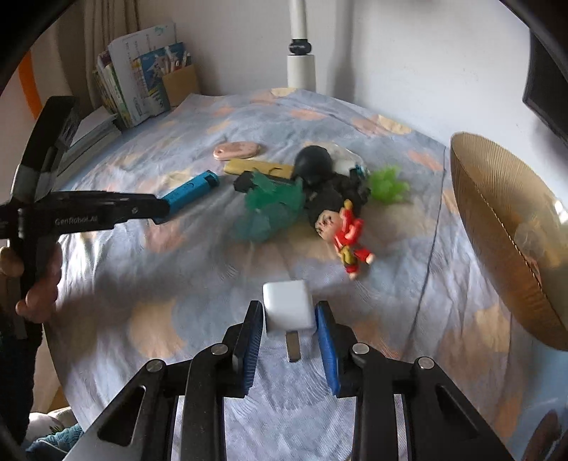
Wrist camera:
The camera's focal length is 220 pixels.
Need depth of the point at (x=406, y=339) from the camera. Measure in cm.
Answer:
About 11.8 centimetres from the camera.
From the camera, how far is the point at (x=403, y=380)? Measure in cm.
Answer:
Approximately 6.0 centimetres.
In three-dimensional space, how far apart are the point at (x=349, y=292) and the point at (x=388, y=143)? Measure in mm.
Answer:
Just about 238 millimetres.
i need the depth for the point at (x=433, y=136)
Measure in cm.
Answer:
That's 28.5 centimetres.
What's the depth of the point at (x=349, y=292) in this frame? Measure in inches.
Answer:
It's roughly 5.6 inches from the lens.
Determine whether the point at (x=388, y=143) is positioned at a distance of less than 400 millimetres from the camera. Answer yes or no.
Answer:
yes
